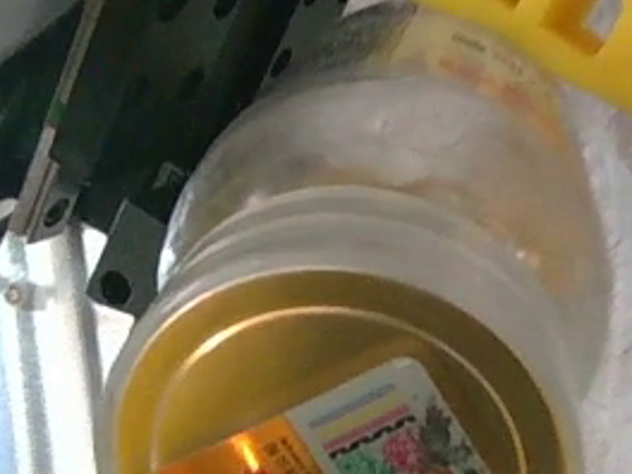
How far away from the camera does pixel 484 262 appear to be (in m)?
0.074

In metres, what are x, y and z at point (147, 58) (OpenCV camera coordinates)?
(-0.026, -0.028, 0.146)

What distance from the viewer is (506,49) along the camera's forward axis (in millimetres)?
121

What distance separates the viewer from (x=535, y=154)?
98 millimetres

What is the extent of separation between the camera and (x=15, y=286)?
0.431 meters

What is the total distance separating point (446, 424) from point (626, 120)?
0.896 feet

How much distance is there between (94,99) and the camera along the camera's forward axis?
14.8cm

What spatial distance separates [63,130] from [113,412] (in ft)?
0.276

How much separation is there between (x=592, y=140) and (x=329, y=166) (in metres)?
0.259

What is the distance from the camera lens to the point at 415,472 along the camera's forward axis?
0.245 ft

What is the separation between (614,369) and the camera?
0.310m

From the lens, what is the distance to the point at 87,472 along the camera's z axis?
39.6cm

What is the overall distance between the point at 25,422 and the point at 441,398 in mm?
373

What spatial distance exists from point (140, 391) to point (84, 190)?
0.301ft

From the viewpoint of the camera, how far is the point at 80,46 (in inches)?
5.73

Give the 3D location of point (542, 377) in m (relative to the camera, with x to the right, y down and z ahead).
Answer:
(0.017, 0.010, 0.070)

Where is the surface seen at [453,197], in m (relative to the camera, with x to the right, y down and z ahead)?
(0.013, -0.004, 0.086)

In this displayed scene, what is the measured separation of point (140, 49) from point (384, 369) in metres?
0.088
